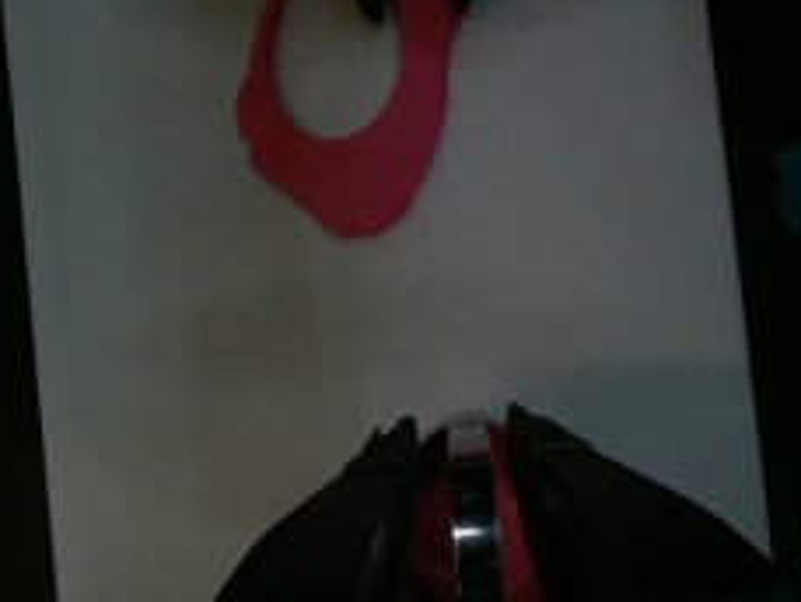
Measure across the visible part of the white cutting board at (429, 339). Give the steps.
Real size ~ 23.6 cm
Edges: (41, 375), (738, 311)
Size in the image = sqrt((738 - 41)**2 + (375 - 311)**2) = 700 px
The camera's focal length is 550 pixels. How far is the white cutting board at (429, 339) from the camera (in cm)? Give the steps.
Distance from the camera = focal length * real size / size in the image = 550 * 23.6 / 700 = 18.5 cm
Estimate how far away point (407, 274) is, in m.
0.183
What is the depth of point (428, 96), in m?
0.181
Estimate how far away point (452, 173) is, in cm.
18.2
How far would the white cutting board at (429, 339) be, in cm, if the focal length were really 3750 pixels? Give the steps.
Distance from the camera = focal length * real size / size in the image = 3750 * 23.6 / 700 = 126.4 cm
